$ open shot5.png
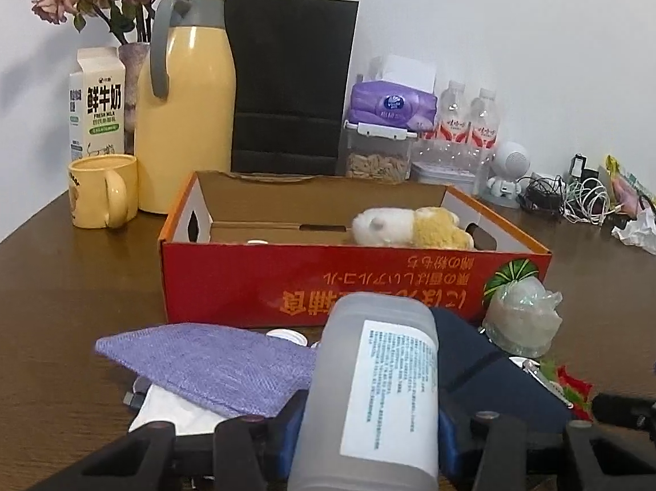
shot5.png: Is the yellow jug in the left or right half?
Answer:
left
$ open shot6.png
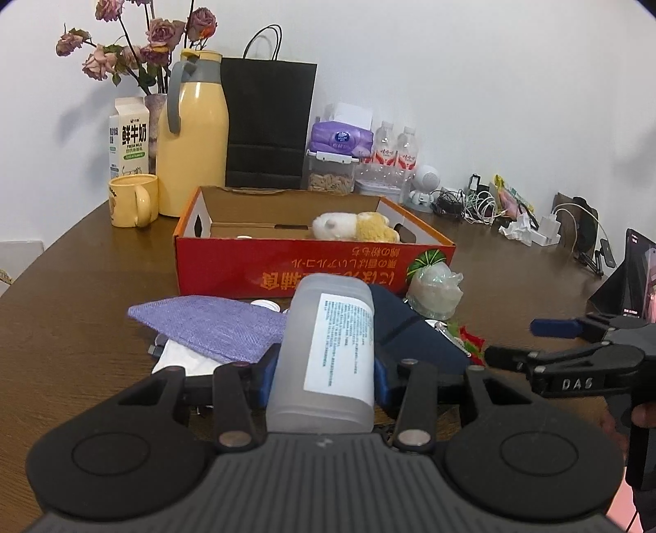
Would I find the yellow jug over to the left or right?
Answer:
left
